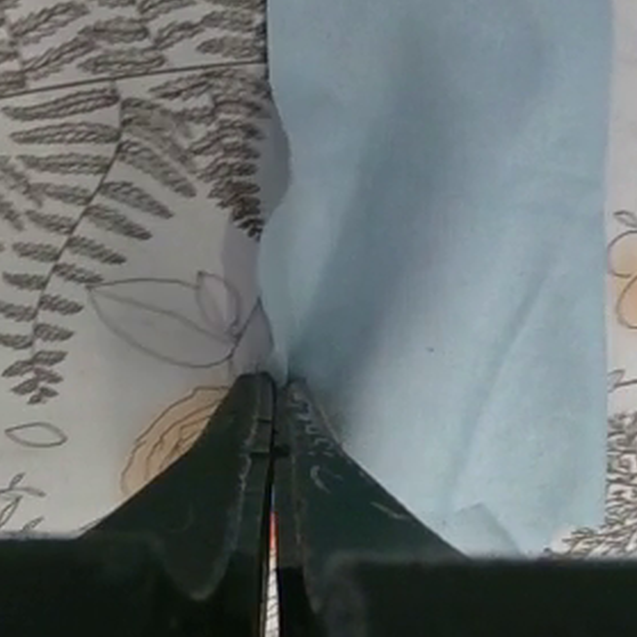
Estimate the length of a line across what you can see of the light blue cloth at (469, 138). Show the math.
Real size ≈ 5.2 cm
Opposite edges: (290, 139), (605, 138)
Apparent size = √((605 - 290)² + (139 - 138)²) = 315 px
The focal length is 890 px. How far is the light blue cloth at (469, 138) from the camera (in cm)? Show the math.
Distance = focal length × real size / apparent size = 890 × 5.2 / 315 = 14.7 cm
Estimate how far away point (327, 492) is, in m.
0.095
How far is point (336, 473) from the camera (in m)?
0.101
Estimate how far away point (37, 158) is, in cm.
13.0
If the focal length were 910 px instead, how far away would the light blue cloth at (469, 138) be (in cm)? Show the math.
Distance = focal length × real size / apparent size = 910 × 5.2 / 315 = 15.0 cm
